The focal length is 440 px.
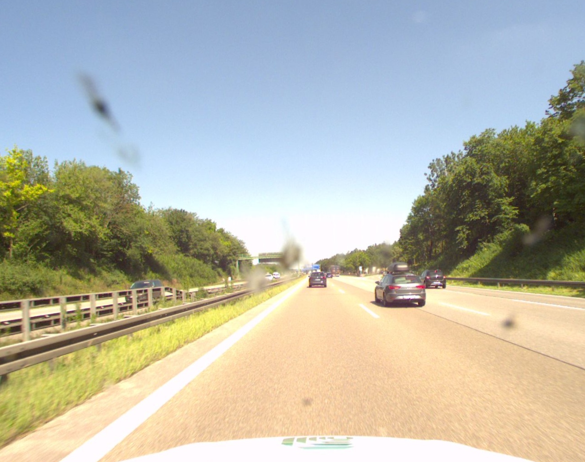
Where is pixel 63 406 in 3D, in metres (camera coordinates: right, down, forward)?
(-2.52, 1.93, 4.85)

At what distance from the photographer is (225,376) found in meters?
6.25

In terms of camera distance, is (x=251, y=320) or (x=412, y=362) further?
(x=251, y=320)

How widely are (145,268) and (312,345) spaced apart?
237 ft

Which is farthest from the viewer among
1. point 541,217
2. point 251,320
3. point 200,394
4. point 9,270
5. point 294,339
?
point 541,217

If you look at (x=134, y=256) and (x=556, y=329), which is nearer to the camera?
(x=556, y=329)

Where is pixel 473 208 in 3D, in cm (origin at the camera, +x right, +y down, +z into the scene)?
(2410, -289, 5798)

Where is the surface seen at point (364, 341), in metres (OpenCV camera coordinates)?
(1.55, 2.35, 9.23)

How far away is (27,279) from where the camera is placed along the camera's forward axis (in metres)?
41.1

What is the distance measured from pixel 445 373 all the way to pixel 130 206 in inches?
2625

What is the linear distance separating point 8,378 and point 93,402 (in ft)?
3.15

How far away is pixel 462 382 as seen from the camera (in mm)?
5608

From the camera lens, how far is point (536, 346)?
7986 mm

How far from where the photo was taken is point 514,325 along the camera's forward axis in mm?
11087

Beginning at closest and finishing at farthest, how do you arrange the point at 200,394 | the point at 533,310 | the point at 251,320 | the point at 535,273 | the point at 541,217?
the point at 200,394 < the point at 251,320 < the point at 533,310 < the point at 535,273 < the point at 541,217

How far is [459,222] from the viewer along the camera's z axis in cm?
5644

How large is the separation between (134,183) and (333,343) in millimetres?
66301

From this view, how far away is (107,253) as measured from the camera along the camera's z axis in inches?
2539

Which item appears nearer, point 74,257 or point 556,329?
point 556,329

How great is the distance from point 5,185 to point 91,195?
1119 cm

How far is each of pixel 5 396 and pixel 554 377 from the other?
661 cm

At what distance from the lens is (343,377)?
6131mm

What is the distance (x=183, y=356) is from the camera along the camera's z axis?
7909 mm
